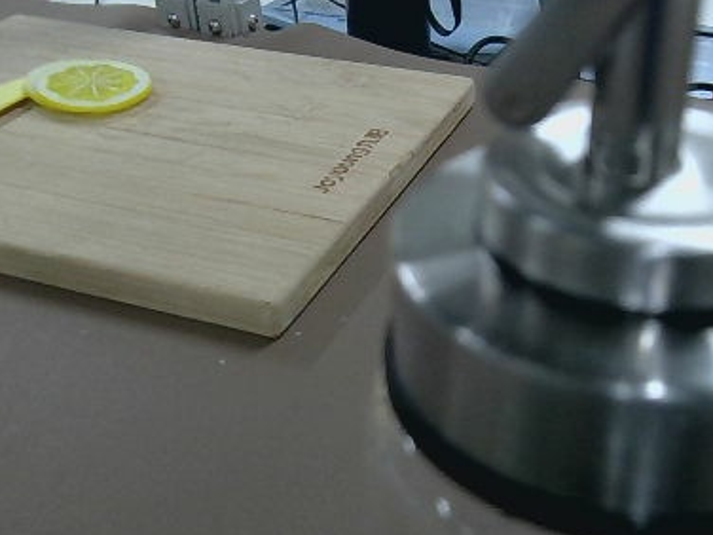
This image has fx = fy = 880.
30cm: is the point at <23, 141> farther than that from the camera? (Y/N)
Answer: Y
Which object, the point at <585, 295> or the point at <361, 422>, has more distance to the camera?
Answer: the point at <361, 422>
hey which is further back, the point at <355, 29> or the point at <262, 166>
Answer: the point at <355, 29>
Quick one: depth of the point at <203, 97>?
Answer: 49.8cm
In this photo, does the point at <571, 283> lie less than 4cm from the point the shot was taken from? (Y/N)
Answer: N
